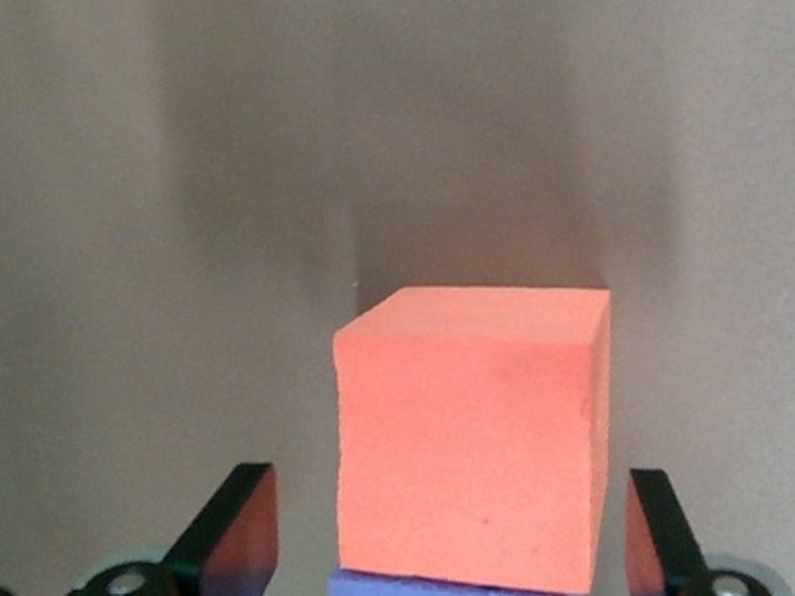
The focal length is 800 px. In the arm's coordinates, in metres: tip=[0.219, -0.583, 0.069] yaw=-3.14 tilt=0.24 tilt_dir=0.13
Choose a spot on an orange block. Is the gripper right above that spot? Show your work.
Orange block: pixel (475, 389)
Going straight down, the gripper lands at: (466, 502)
Error right in the picture ≈ 0.003 m
Error up in the picture ≈ 0.025 m
Picture right, in the arm's axes = (cos(yaw), sin(yaw)) = (cos(-3.14), sin(-3.14)) = (-1.000, -0.002)
Picture up, in the arm's axes = (-sin(yaw), cos(yaw)) = (0.002, -1.000)
Move = error right * picture right + error up * picture up = 0.003 * (-1.000, -0.002) + 0.025 * (0.002, -1.000) = (-0.003, -0.025) m
New position = tip + move = (0.219, -0.583) + (-0.003, -0.025) = (0.216, -0.608) m
Distance to move = sqrt((-0.003)^2 + (-0.025)^2) = 0.025 m
Lined up (within 0.02 m)? 0.025 >= 0.02, so no
